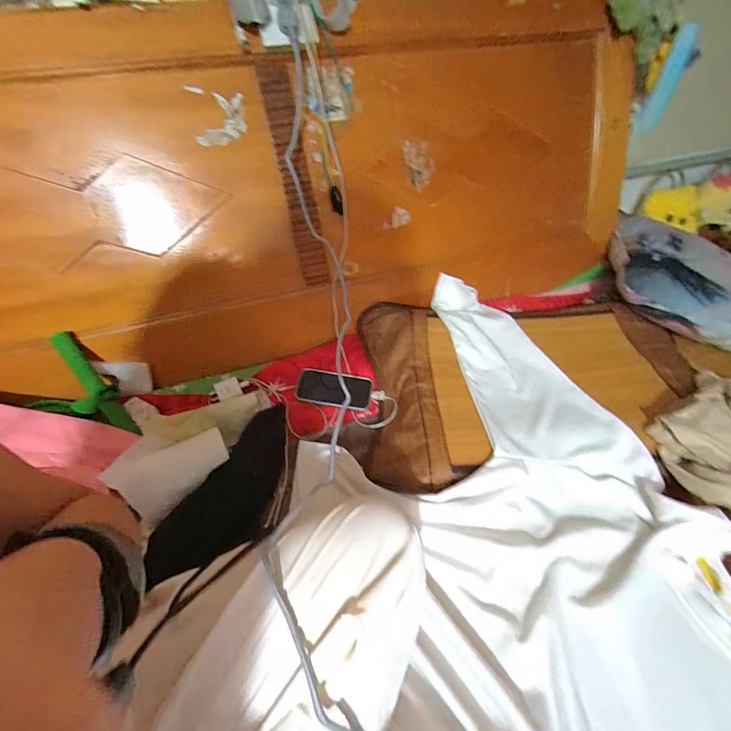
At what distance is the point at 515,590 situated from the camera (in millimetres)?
463

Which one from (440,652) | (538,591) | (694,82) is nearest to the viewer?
(440,652)

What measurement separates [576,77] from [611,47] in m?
0.070

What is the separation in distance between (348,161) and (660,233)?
664 millimetres

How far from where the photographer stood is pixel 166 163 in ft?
1.961

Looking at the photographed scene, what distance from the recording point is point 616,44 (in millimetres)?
683

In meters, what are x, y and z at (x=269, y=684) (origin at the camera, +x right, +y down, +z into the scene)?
(-0.086, 0.286, 0.322)

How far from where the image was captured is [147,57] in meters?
0.553

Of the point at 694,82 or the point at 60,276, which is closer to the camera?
the point at 60,276

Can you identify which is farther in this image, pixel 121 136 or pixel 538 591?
pixel 121 136

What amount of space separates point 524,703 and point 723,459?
1.401 feet

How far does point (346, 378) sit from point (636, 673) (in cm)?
56.5

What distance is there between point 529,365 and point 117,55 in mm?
855

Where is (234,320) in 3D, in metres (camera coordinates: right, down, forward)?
(-0.262, -0.091, 0.719)

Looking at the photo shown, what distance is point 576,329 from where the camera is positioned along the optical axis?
744 millimetres

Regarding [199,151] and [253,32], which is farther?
[199,151]

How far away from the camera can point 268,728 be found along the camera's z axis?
30.9 centimetres

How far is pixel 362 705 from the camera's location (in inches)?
12.78

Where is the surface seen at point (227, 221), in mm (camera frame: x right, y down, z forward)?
(-244, -256, 639)

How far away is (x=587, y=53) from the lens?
27.13 inches

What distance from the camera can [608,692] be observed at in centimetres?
38.3

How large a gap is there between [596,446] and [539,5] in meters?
0.750

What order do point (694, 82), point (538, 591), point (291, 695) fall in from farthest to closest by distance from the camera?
point (694, 82)
point (538, 591)
point (291, 695)
